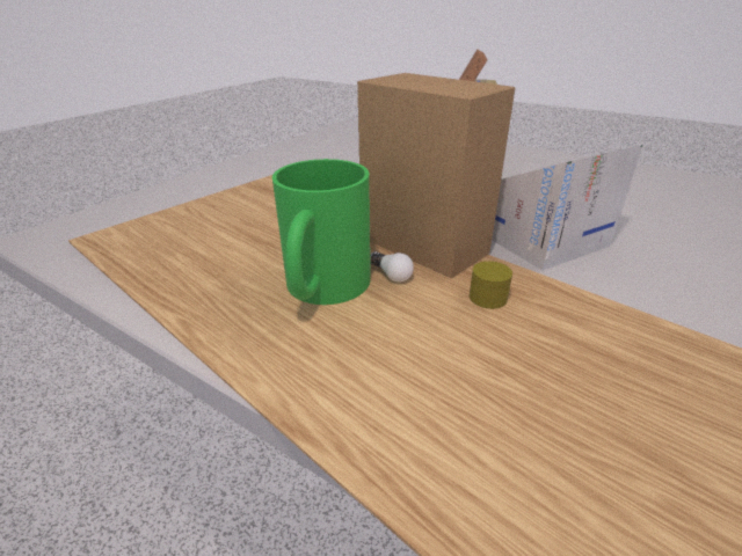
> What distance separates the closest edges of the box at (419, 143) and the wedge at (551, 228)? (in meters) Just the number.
0.023
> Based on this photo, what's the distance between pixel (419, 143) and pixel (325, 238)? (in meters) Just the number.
0.102
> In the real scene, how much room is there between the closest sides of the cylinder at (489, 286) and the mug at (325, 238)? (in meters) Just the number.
0.078
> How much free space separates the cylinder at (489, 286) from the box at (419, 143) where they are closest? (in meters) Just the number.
0.021
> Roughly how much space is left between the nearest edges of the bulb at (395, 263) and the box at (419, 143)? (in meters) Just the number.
0.018
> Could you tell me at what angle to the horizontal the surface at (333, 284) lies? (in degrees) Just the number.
90
